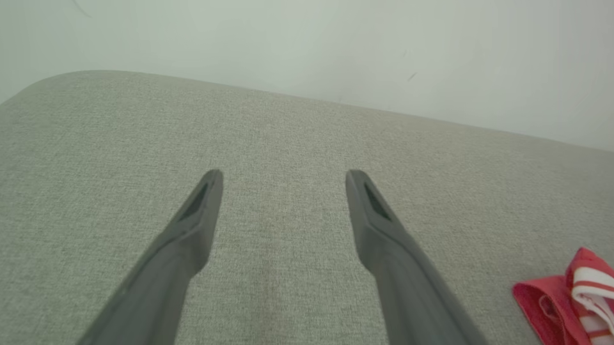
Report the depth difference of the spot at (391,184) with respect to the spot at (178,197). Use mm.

60

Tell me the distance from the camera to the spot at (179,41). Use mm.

484

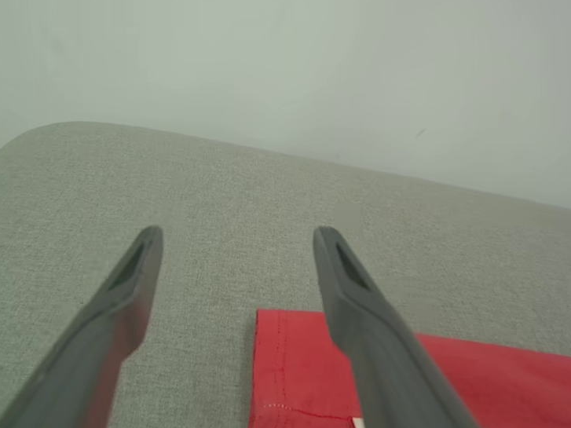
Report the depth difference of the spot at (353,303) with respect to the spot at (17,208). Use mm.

-208

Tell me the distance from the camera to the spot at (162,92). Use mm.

568

